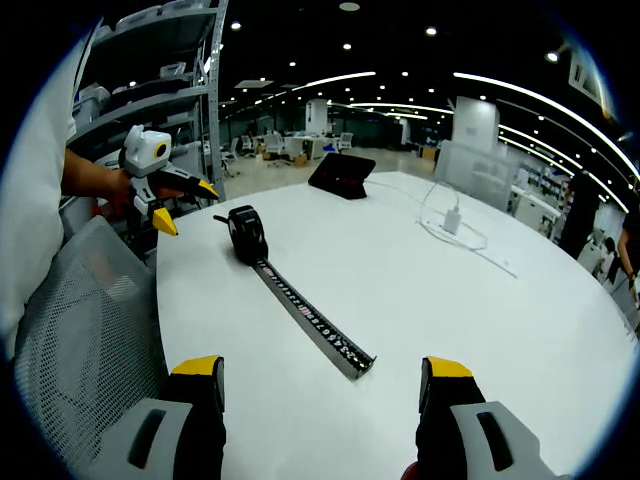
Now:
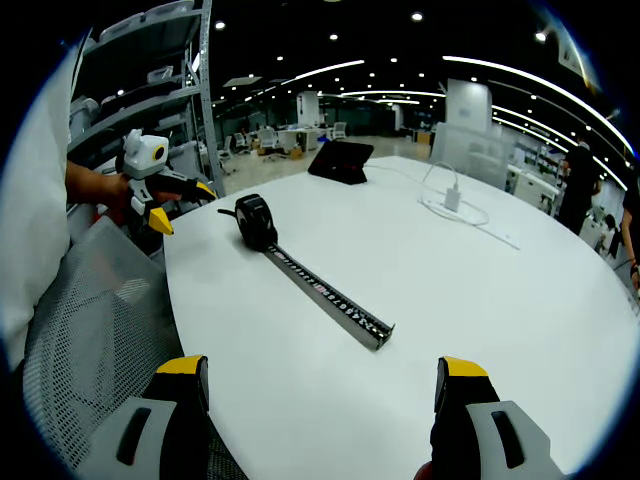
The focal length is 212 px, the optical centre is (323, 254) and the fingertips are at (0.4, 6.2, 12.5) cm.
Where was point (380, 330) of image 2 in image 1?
[361, 360]
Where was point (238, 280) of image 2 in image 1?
[226, 293]
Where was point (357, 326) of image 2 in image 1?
[338, 354]
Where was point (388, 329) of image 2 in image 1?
[369, 360]
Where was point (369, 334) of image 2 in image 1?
[349, 363]
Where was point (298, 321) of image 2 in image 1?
[280, 342]
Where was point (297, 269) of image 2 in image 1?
[284, 288]
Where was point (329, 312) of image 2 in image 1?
[312, 336]
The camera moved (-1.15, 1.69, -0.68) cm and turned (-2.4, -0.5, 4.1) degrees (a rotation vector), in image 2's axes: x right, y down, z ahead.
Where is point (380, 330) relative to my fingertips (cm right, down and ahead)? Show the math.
Match in image 1: (361, 360)
Lens distortion: too large to triangulate
Estimated depth ≈ 19.9 cm
Right of the camera ≈ 5.7 cm
Down from the camera ≈ 7.6 cm
From the fingertips = (right, down, depth) − fingertips = (5.7, 7.6, 19.9) − (0.4, 6.2, 12.5) = (5.3, 1.4, 7.4) cm
Between the fingers? no
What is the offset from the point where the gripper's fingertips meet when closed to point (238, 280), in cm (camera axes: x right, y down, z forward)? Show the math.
Match in image 1: (226, 293)
Lens distortion: too large to triangulate
Estimated depth ≈ 28.6 cm
Right of the camera ≈ -12.2 cm
Down from the camera ≈ 3.7 cm
From the fingertips = (right, down, depth) − fingertips = (-12.2, 3.7, 28.6) − (0.4, 6.2, 12.5) = (-12.6, -2.5, 16.1) cm
Between the fingers? no
